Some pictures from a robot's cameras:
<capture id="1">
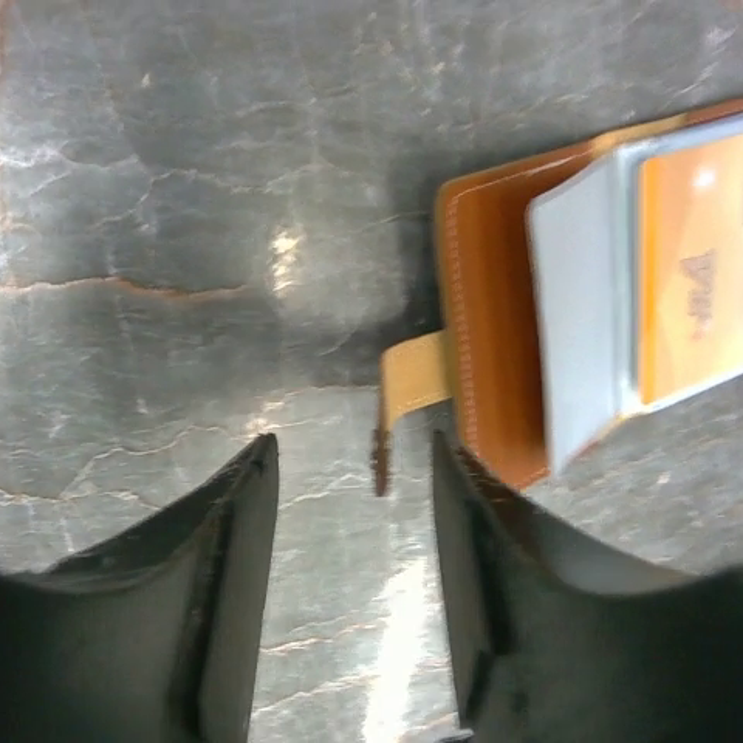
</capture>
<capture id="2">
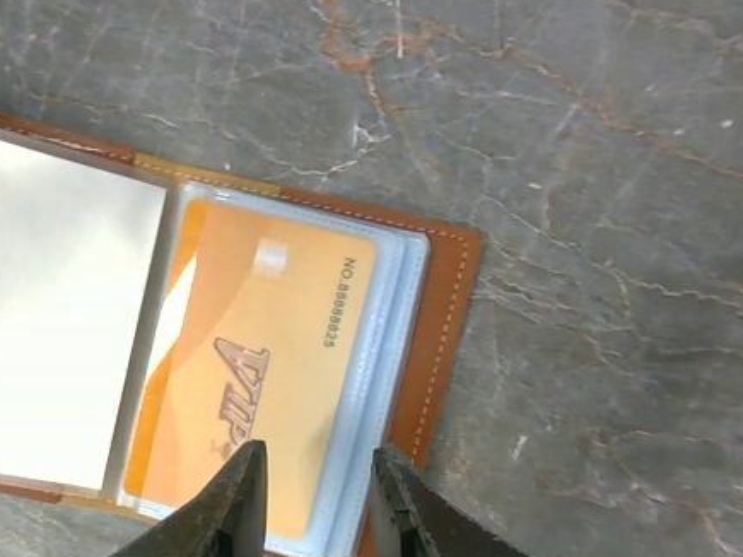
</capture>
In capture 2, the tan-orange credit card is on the left.
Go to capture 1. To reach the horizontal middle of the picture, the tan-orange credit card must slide left.
